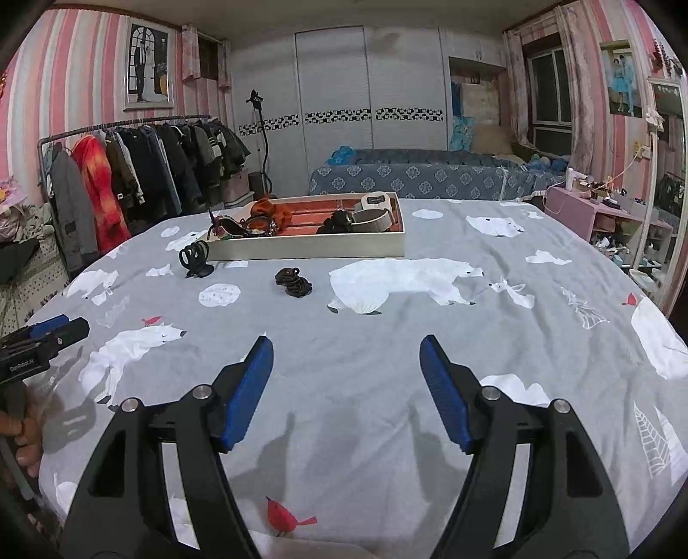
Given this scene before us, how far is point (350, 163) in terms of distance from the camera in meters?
2.637

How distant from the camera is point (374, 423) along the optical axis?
0.142 metres

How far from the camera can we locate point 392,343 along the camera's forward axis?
0.204 meters

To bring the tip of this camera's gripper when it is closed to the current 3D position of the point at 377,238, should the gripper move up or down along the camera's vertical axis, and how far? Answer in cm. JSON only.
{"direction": "up", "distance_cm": 8.2}

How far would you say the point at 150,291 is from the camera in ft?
1.039

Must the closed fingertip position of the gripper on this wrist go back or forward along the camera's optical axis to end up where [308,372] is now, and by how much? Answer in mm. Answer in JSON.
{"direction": "forward", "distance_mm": 56}

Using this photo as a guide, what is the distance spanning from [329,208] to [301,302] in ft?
1.107

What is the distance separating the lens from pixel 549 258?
293 millimetres

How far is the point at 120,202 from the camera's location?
3.725 ft

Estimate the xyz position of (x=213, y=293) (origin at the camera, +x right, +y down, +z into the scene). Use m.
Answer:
(-0.161, 0.025, 0.300)

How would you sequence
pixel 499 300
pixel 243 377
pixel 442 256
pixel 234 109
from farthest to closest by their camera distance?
pixel 234 109, pixel 442 256, pixel 499 300, pixel 243 377

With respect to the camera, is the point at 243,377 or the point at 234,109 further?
the point at 234,109

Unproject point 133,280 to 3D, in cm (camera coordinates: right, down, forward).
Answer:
(-36.1, 1.1, 35.3)

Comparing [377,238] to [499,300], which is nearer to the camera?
[499,300]

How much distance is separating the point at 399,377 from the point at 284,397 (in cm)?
8.1

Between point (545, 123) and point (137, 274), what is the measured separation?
382.2 cm

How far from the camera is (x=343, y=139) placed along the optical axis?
3221 mm

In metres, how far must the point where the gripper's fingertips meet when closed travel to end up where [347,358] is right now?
0.072

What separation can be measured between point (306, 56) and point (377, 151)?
5.572 feet

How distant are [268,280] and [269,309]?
0.063 metres

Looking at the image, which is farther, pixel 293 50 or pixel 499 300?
pixel 293 50

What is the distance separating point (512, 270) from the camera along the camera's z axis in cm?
27.9

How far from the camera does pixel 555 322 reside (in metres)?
0.188

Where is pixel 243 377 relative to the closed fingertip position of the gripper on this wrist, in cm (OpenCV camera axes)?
(-3.5, -0.1, -4.8)

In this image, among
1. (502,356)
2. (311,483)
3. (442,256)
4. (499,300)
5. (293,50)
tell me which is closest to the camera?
(311,483)

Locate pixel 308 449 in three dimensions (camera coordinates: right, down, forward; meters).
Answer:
(-0.020, 0.102, 0.130)

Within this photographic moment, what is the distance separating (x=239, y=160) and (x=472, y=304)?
274.6 centimetres
